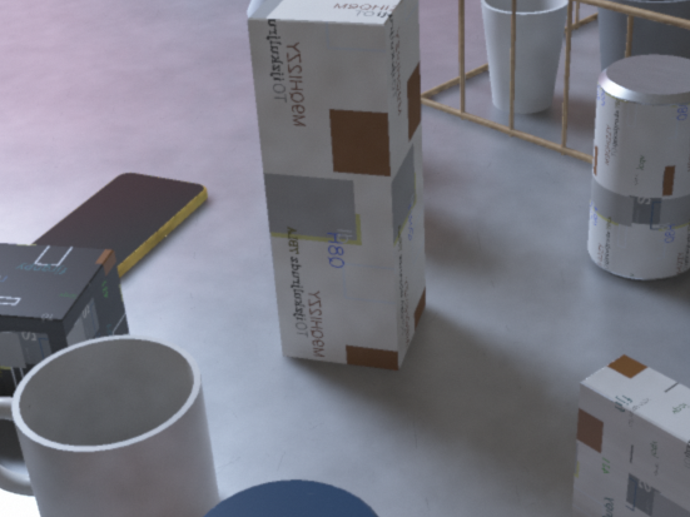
### Does the camera see the cup at 530,46 from a shorter distance than the box at 342,164?
no

### For the can at 650,165 and the mug at 114,483, whose distance to the camera is larger? Tell me briefly.
the can

### Can you tell if the spot at 82,311 is closer to the camera than the spot at 601,1?
yes

